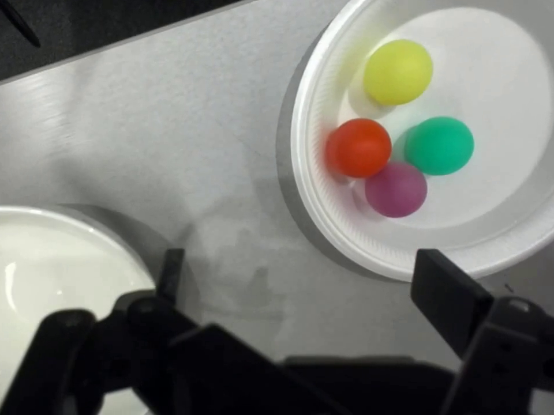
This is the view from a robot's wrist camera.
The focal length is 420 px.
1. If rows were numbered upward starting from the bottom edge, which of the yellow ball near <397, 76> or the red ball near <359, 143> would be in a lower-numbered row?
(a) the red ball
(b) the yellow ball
a
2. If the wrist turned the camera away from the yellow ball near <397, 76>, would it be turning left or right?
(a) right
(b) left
b
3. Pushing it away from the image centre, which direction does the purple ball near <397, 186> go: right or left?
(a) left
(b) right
b
